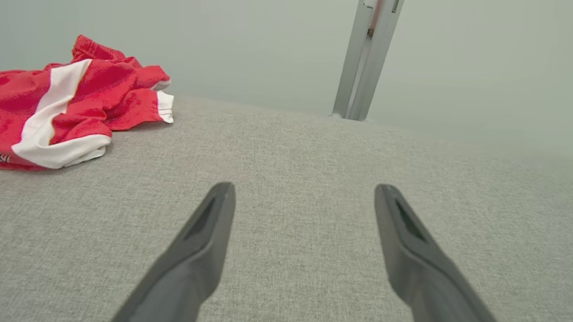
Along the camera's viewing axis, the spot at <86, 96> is 34 cm out.
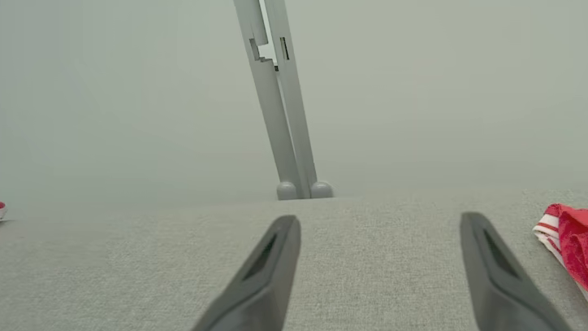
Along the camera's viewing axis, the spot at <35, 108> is 83 cm out.
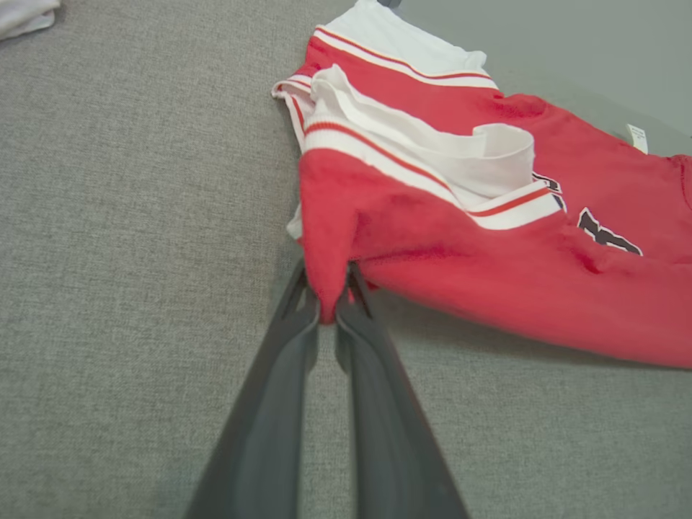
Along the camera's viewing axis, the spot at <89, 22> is 18 cm out.
